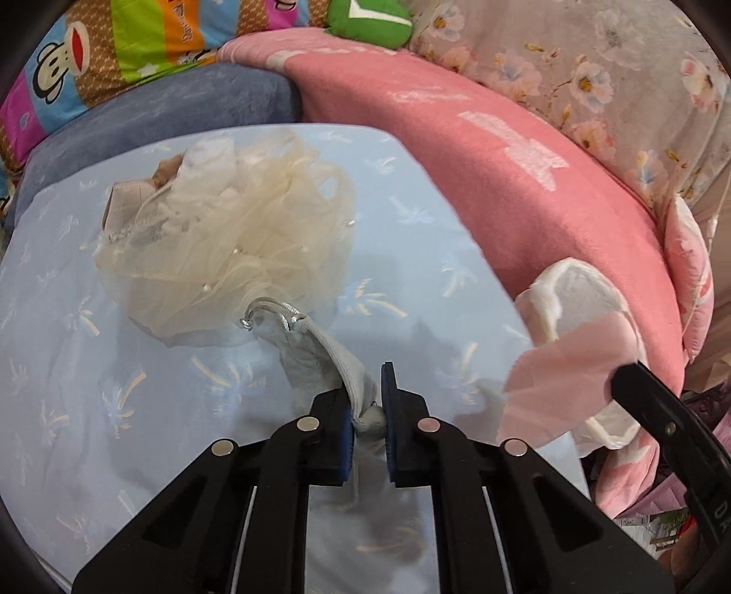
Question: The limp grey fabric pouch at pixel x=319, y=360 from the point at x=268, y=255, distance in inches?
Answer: 2.8 inches

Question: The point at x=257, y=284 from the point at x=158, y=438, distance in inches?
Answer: 4.9 inches

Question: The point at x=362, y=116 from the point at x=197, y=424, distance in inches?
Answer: 20.7 inches

